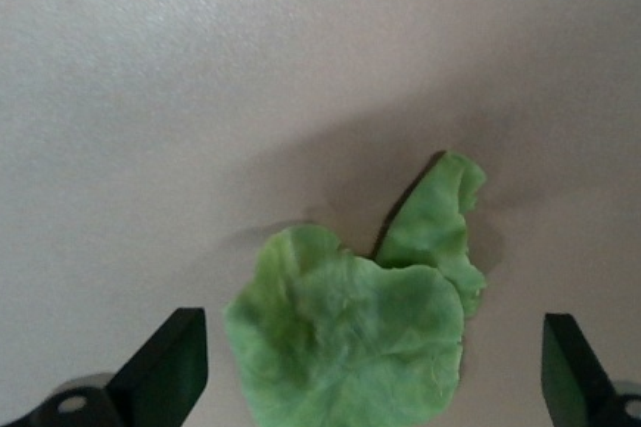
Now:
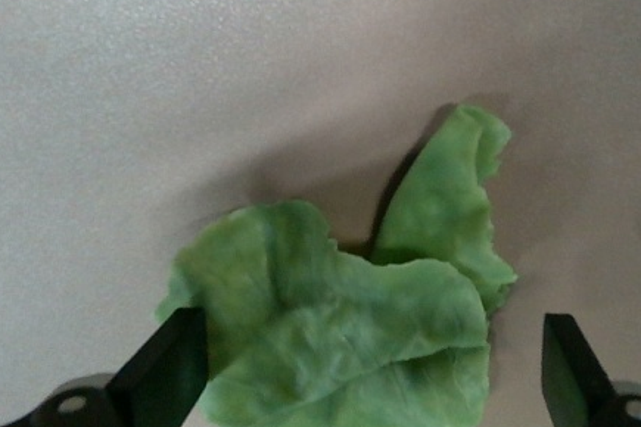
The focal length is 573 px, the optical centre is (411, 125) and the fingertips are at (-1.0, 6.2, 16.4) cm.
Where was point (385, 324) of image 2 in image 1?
[386, 319]
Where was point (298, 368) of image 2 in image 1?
[311, 359]
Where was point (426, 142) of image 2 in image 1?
[422, 177]
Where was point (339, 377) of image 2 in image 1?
[347, 365]
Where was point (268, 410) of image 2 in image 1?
[285, 396]
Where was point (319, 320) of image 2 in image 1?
[329, 319]
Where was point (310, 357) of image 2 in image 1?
[321, 349]
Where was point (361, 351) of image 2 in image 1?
[367, 341]
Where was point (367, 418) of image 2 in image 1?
[354, 409]
